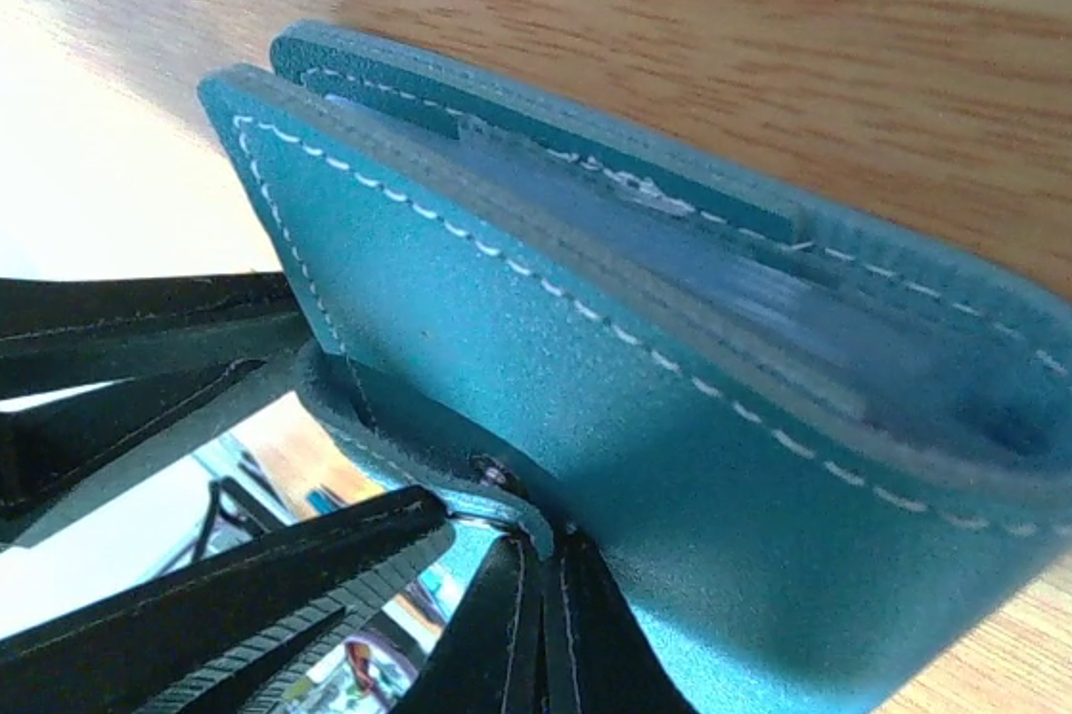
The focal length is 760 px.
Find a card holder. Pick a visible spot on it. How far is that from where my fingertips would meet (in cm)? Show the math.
Where the fingertips would meet: pixel (543, 569), depth ≈ 9.5 cm
Card holder: pixel (822, 431), depth ≈ 4.5 cm
Forward = object depth − fingertip depth = 4.5 − 9.5 = -5.0 cm
Right of the fingertips ≈ 1.6 cm
Down from the fingertips ≈ -2.6 cm
Straight-line distance = √(forward² + right² + down²) = √((-5.0)² + 1.6² + (-2.6)²) = 5.9 cm
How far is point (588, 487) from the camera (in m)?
0.07
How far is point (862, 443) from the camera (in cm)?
4.4
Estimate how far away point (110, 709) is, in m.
0.07
